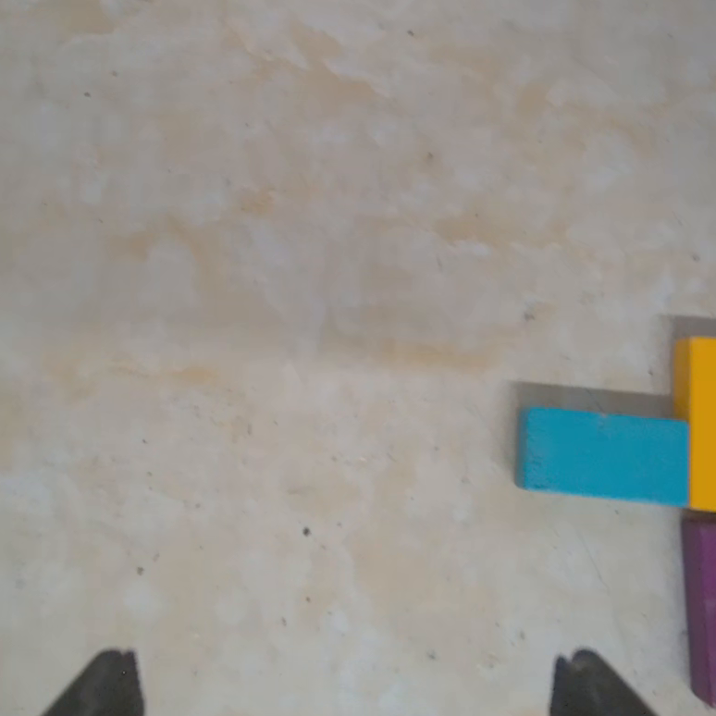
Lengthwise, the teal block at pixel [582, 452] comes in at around 6 cm.
